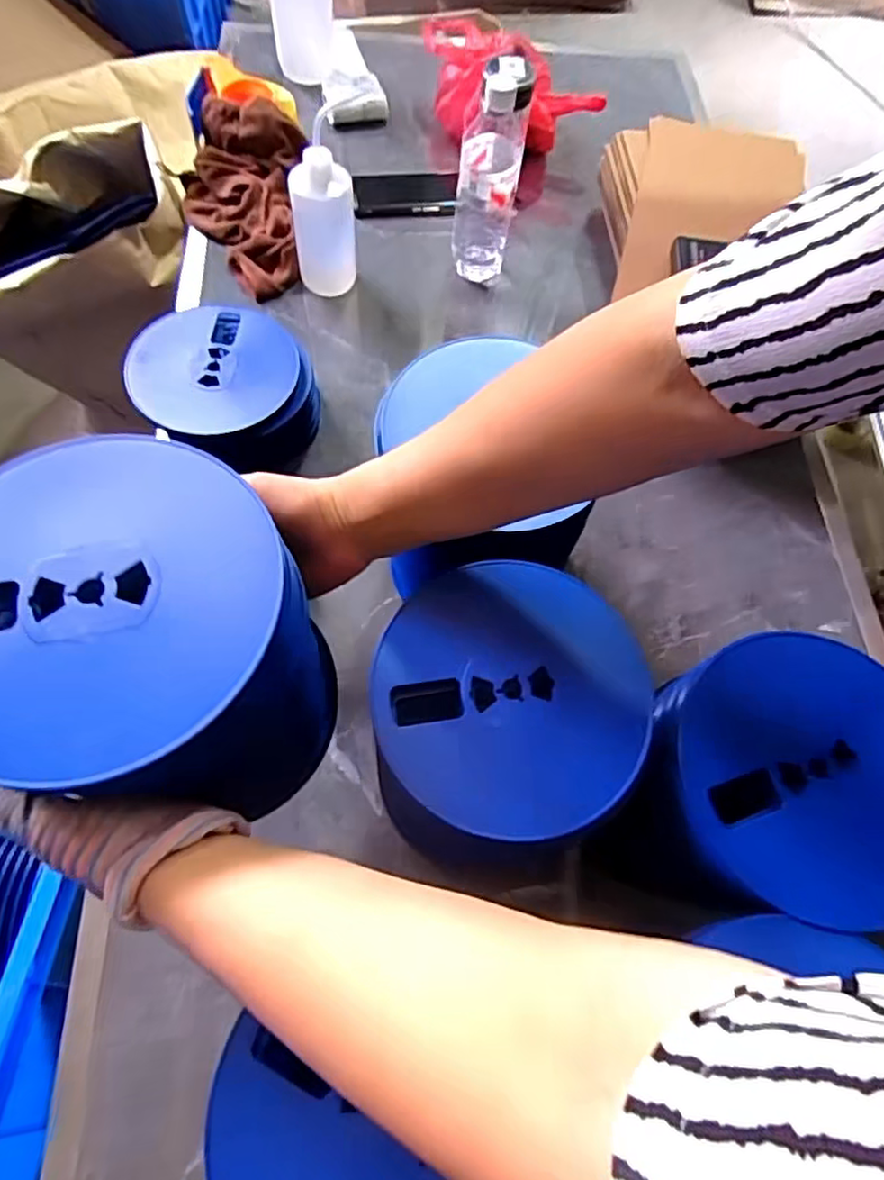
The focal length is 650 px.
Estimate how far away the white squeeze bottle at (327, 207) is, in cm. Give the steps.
Endpoints: (327, 101), (322, 297)
Real size ≈ 23.6 cm
Size in the image = √((327 - 322)² + (297 - 101)²) = 196 px
Depth = focal length × real size / size in the image = 650 × 23.6 / 196 = 78.3 cm
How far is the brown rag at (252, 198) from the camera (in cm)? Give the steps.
Endpoints: (267, 100), (256, 301)
Real size ≈ 26.8 cm
Size in the image = √((267 - 256)² + (301 - 100)²) = 201 px
Depth = focal length × real size / size in the image = 650 × 26.8 / 201 = 86.7 cm
